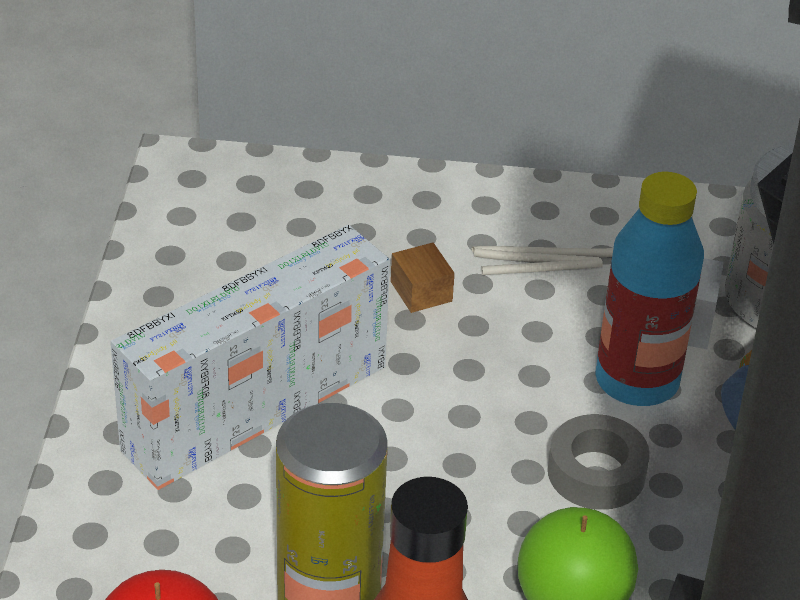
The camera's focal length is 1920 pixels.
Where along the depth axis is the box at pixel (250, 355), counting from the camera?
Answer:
104.7 cm
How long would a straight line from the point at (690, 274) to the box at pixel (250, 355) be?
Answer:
24.6 cm
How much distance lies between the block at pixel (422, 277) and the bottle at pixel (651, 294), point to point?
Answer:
16.1 cm
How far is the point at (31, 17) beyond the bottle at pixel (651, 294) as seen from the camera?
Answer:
144.8 cm
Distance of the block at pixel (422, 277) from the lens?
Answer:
116.5 cm
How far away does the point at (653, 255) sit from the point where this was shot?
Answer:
105.3 cm
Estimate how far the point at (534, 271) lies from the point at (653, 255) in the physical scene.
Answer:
16.2 cm
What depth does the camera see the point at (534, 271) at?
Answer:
120.6 cm
